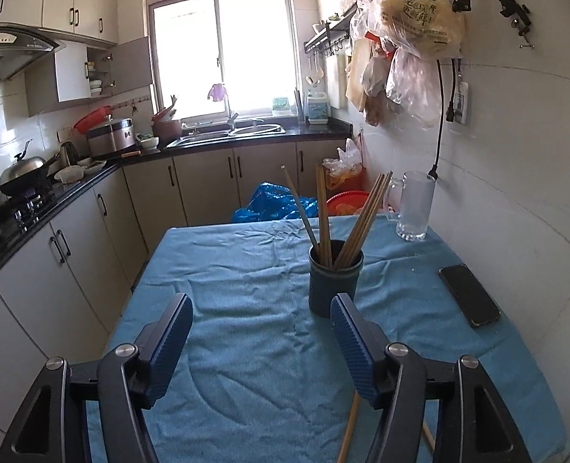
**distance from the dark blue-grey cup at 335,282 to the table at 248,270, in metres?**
The distance is about 0.211 metres.

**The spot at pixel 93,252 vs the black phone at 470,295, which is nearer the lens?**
I'd say the black phone at 470,295.

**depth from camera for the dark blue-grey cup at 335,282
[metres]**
It's about 0.362 metres away.

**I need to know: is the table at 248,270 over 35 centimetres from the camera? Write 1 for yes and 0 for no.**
1

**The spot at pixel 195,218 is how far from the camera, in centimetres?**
Roughly 161.9 centimetres.

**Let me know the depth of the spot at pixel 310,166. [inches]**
60.4 inches, roughly.

